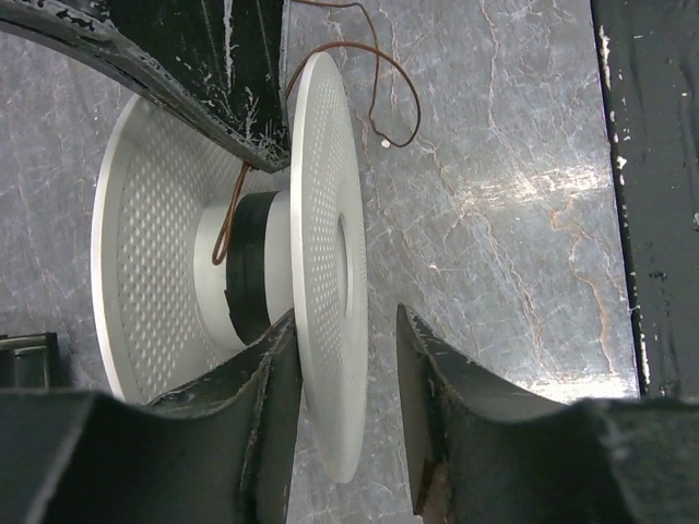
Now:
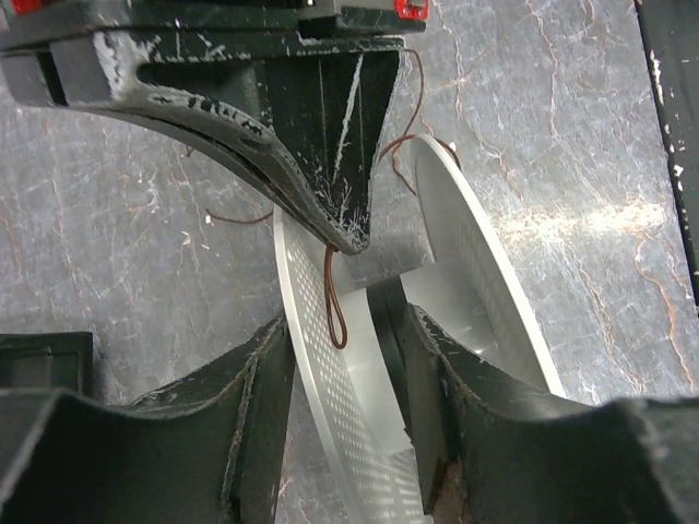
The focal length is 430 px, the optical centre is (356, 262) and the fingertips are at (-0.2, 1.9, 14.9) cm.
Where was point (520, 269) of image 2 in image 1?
[451, 269]
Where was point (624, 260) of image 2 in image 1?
[557, 260]
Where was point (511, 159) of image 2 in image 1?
[446, 154]
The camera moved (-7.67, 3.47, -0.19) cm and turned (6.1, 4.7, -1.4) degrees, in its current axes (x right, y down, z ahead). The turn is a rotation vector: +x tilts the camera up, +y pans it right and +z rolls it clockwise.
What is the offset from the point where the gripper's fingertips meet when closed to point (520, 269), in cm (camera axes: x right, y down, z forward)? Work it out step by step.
In image 1: (451, 269)
Lens distortion: small
Without the rotation = (451, 269) rotated by (-6.1, -4.7, 1.4) degrees = (414, 317)
Parallax in x = 414 - 520 = -106 px
Pixels from centre = 414 - 356 = 58 px
Depth = (focal length * move right - pixels from centre * move ahead) / parallax = (430 * (-7.67) - 58 * (-0.19)) / (-106) = (-3298.1 - (-11.02)) / (-106) = -3287.08 / (-106) = 31.0 cm
Right of the camera = (x - centre x) * depth / focal length = (520 - 356) * 31.0 / 430 = 11.8 cm
Down from the camera = (y - centre y) * depth / focal length = (269 - 262) * 31.0 / 430 = 0.5 cm
From the fingertips = (right, down, depth) - fingertips = (11.8, 0.5, 31.0) - (-0.2, 1.9, 14.9) = (12.0, -1.4, 16.1) cm
Would closing now pinch that exact spot? no
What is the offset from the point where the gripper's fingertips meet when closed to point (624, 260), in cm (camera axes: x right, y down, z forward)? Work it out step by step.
In image 1: (557, 260)
Lens distortion: small
Without the rotation = (557, 260) rotated by (-6.1, -4.7, 1.4) degrees = (516, 310)
Parallax in x = 516 - 624 = -108 px
Pixels from centre = 516 - 356 = 160 px
Depth = (focal length * move right - pixels from centre * move ahead) / parallax = (430 * (-7.67) - 160 * (-0.19)) / (-108) = (-3298.1 - (-30.4)) / (-108) = -3267.7 / (-108) = 30.3 cm
Right of the camera ~ 19.1 cm
Down from the camera ~ -0.2 cm
From the fingertips = (right, down, depth) - fingertips = (19.1, -0.2, 30.3) - (-0.2, 1.9, 14.9) = (19.3, -2.1, 15.4) cm
Would closing now pinch that exact spot? no
